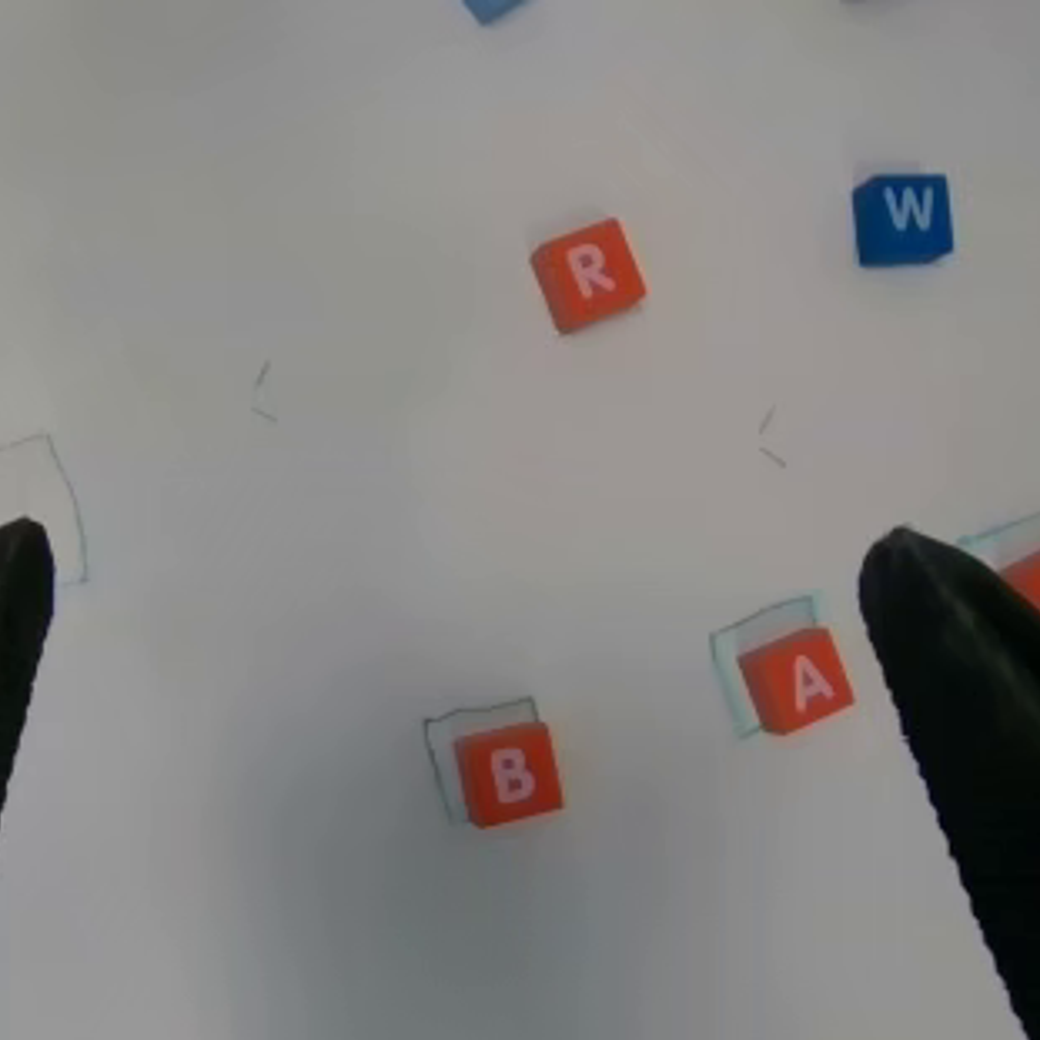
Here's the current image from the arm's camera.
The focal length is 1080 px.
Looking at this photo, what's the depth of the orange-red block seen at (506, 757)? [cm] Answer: 35.8 centimeters
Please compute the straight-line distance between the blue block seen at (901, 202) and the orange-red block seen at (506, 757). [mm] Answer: 249 millimeters
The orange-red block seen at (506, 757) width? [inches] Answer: 1.3 inches
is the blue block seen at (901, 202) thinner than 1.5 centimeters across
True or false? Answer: False
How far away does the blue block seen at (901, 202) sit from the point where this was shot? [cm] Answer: 39.1 centimeters
